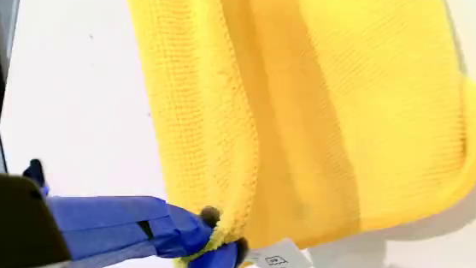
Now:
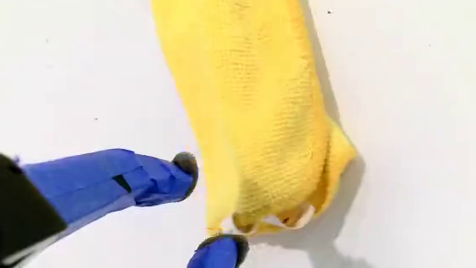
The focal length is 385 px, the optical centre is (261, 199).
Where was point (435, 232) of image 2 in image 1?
out of view
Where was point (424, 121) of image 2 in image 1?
out of view
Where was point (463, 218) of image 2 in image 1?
out of view
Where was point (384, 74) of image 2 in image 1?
out of view
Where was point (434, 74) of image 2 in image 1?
out of view
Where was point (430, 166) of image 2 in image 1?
out of view
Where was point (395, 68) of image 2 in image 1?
out of view
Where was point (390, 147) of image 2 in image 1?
out of view
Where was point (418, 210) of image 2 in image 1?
out of view
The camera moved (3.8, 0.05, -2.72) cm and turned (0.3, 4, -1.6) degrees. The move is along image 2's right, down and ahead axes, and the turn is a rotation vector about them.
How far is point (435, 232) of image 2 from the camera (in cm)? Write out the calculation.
In image 1: out of view, so can't triangulate
Estimated depth ≈ 16.4 cm
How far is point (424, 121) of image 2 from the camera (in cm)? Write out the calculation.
In image 1: out of view, so can't triangulate
Estimated depth ≈ 16.4 cm
